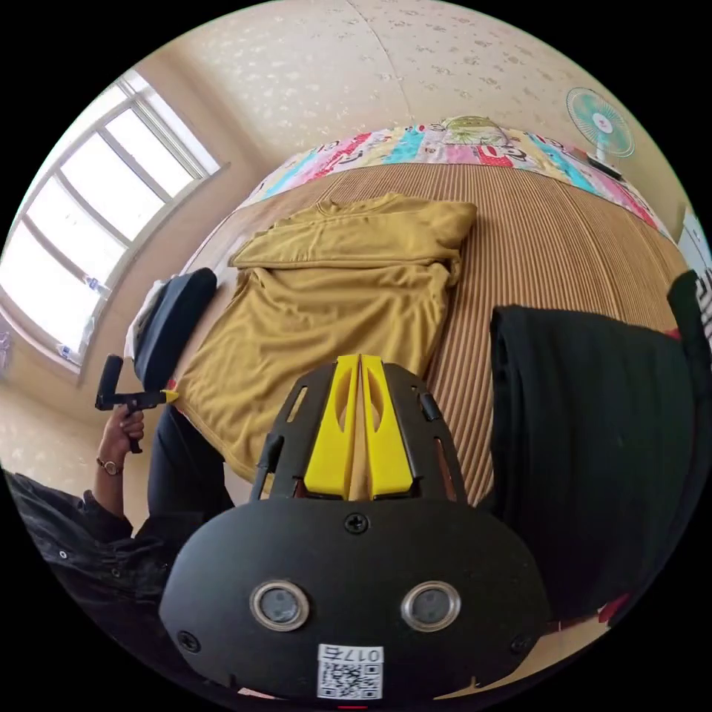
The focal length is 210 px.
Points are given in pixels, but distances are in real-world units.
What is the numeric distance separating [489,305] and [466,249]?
0.429 ft

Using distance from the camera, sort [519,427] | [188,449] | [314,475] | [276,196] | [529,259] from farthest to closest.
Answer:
1. [276,196]
2. [188,449]
3. [529,259]
4. [519,427]
5. [314,475]

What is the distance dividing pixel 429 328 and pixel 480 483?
0.202 meters

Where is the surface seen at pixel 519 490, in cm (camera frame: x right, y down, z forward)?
(14.1, 11.1, 12.7)

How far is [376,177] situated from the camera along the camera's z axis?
52.9 centimetres

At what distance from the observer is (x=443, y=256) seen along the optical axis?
0.290 meters

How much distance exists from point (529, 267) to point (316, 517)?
42.6 centimetres

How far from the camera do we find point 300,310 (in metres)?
0.351

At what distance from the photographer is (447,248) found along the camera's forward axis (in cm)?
29.5

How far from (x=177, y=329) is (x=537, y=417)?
805 mm

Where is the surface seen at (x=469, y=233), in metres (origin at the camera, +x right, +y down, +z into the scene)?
(0.220, -0.253, 0.326)

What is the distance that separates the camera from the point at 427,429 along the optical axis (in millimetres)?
76

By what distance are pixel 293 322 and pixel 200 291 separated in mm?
451

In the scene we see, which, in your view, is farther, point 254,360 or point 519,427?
point 254,360

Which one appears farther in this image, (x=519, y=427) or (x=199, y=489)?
(x=199, y=489)

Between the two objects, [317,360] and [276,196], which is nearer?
[317,360]

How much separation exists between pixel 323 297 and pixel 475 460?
0.326 m

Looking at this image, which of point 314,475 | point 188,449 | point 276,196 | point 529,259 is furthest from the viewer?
point 276,196

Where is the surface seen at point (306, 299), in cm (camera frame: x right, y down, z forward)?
(-9.0, -11.3, 35.3)

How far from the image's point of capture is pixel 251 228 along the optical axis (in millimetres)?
700

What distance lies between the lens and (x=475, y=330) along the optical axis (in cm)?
25.8

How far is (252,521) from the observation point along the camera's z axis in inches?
1.64

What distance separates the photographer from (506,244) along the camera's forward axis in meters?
0.292
